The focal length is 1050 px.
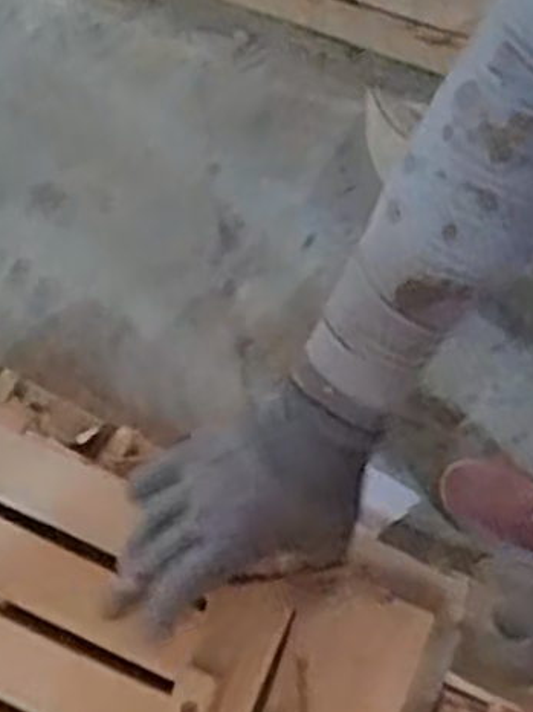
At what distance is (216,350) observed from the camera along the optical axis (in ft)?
4.266

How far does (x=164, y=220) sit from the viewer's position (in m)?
1.381

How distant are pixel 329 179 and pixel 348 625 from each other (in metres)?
0.888

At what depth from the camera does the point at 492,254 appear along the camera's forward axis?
0.461 meters

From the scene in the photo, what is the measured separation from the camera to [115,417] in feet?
3.981

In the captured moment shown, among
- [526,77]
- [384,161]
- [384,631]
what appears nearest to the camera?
[526,77]

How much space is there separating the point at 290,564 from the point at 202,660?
0.264ft

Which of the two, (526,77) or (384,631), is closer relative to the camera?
(526,77)

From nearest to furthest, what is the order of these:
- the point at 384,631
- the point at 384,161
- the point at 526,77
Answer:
the point at 526,77 → the point at 384,631 → the point at 384,161

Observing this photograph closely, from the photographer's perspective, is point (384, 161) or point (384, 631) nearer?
point (384, 631)

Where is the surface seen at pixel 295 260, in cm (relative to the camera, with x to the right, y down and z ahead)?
(3.8, -12.2, 133.5)

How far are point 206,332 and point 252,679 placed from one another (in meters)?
0.765

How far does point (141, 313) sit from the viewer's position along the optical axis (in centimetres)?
132.7

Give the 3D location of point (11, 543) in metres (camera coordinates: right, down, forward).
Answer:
(-0.151, 0.111, 0.642)

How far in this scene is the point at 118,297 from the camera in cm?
133.6

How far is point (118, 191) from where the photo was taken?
1.397 meters

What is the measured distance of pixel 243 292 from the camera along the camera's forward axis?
1.327 metres

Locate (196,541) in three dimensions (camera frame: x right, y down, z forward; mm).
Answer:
(-34, 91, 524)

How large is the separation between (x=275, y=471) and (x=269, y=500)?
0.051 ft

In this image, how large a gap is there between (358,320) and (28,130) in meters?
1.031

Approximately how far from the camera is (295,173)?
1.379 metres

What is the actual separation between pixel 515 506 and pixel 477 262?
2.751 ft

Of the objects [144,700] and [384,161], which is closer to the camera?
[144,700]
